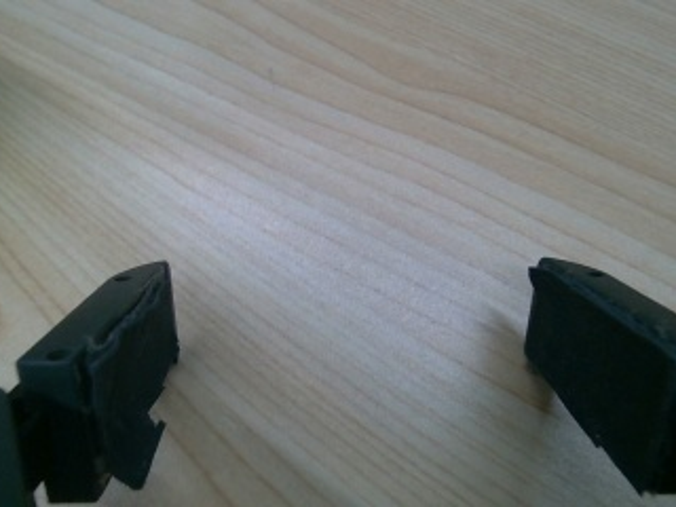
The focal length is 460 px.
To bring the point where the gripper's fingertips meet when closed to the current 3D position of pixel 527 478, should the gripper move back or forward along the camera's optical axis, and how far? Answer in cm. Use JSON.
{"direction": "back", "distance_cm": 1.7}

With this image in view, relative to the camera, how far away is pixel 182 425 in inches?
3.78

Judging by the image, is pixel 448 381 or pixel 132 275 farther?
pixel 448 381

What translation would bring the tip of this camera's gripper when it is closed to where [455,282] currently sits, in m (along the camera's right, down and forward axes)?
(0.026, 0.001, 0.002)

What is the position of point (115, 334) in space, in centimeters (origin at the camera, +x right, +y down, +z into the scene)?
(-3.2, 1.2, 6.4)

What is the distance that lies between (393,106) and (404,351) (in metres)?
0.075

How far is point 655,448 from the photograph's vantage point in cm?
6.3

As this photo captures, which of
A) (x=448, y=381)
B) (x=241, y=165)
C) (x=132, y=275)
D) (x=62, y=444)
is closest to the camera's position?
(x=62, y=444)

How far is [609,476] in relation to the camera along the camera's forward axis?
96 mm

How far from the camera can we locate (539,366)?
0.097 meters

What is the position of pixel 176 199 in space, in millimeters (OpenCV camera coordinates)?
(-44, -14, 121)

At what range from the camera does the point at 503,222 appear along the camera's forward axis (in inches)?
4.84

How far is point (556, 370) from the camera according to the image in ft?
0.273

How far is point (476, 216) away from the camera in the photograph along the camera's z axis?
0.405 feet

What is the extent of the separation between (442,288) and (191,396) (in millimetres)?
64

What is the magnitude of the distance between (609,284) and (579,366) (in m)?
0.015

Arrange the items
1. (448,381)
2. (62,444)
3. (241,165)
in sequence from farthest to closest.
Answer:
(241,165) → (448,381) → (62,444)

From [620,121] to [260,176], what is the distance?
10.8 cm

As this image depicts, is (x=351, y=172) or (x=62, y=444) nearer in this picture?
(x=62, y=444)

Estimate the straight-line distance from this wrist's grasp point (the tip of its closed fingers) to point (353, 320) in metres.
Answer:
0.010

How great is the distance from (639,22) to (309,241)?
0.141 metres

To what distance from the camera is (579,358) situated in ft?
0.253

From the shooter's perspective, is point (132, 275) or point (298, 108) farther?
point (298, 108)

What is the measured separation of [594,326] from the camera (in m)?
0.074

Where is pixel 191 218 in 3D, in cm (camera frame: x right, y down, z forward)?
(-3.9, -0.9, 11.9)

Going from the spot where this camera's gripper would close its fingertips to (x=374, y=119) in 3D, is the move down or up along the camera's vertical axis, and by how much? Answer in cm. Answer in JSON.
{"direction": "up", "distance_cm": 4.6}

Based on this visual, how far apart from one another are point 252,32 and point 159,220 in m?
0.076
